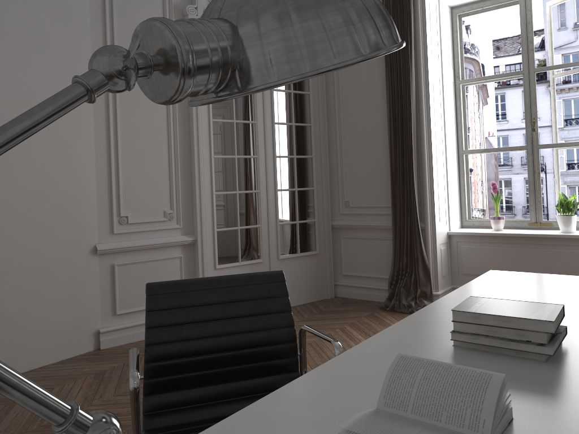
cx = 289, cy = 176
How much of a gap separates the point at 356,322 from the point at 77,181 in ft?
8.48

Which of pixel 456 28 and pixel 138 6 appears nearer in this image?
pixel 138 6

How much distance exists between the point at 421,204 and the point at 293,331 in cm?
336

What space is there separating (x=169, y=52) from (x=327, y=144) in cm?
499

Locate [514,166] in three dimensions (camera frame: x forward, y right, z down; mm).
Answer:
(7566, 3402, -143)

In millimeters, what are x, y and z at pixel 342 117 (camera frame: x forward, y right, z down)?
(5324, 569, -631)

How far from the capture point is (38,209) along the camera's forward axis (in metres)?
3.59

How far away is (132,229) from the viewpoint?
13.5 feet

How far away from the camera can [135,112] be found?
13.7 ft

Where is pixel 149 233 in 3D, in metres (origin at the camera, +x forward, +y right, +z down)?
(4.20, -1.18, 0.48)

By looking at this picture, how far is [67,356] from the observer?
12.2 ft

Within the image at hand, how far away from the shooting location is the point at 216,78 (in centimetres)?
41

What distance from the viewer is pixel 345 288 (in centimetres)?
531

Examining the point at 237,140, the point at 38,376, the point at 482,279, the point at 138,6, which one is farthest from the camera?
the point at 237,140

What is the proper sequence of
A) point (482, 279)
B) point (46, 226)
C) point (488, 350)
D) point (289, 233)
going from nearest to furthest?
point (488, 350), point (482, 279), point (46, 226), point (289, 233)

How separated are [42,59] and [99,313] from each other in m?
1.98

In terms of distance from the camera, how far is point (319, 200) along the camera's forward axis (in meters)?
5.27

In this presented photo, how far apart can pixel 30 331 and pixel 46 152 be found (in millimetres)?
1277

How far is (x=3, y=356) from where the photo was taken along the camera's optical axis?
3.36 meters

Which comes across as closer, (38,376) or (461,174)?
(38,376)

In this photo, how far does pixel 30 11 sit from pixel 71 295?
2.11 meters

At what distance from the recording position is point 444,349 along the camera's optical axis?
1.38 m

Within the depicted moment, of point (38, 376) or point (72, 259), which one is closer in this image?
point (38, 376)
